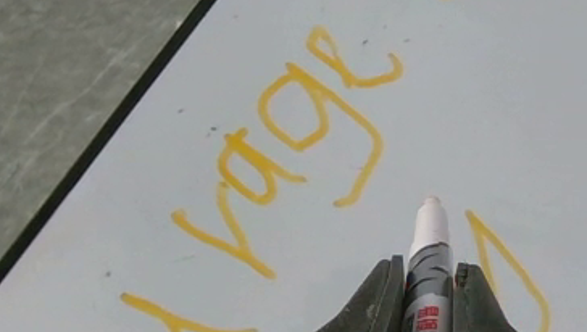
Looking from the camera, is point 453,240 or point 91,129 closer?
point 453,240

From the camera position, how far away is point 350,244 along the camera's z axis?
296 millimetres

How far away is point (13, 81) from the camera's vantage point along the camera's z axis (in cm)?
69.5

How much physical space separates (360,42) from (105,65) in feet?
1.249

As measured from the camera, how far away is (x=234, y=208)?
11.91 inches

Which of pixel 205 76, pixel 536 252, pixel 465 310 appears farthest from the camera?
pixel 205 76

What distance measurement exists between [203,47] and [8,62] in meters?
0.452

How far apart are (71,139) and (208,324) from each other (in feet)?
1.194

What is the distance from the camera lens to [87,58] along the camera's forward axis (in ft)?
2.160

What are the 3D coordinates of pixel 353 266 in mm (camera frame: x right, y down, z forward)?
(26, 42, 295)

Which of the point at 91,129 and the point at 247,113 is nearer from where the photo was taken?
the point at 247,113

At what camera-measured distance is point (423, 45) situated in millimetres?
309

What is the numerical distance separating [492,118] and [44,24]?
52.5cm

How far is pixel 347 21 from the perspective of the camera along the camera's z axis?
313 millimetres

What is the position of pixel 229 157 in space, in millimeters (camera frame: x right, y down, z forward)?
(-25, -4, 306)

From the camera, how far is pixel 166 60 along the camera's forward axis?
0.315 m

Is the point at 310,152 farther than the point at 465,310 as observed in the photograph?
Yes

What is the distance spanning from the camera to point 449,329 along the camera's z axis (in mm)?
114

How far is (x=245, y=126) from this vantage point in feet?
1.011

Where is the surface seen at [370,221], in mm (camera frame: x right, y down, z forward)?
(33, 24, 298)

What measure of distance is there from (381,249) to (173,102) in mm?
106

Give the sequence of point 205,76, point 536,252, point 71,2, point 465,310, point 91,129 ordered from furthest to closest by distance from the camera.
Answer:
point 71,2 > point 91,129 > point 205,76 > point 536,252 > point 465,310

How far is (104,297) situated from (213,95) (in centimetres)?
9.2
